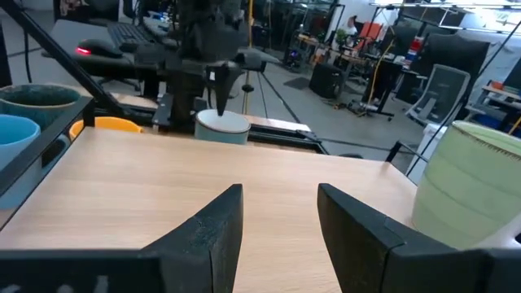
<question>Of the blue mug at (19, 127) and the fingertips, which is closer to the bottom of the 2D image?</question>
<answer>The fingertips</answer>
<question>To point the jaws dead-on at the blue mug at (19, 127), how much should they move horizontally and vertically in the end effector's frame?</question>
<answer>Left 33.1cm and down 4.1cm</answer>
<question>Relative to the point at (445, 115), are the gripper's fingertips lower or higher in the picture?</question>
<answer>Lower</answer>
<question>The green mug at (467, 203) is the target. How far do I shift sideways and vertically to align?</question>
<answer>Right 16.1cm and down 6.2cm</answer>
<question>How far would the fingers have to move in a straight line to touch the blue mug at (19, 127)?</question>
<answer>Approximately 41.0cm</answer>
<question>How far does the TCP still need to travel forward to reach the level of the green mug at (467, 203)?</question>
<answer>Approximately 8.8cm</answer>
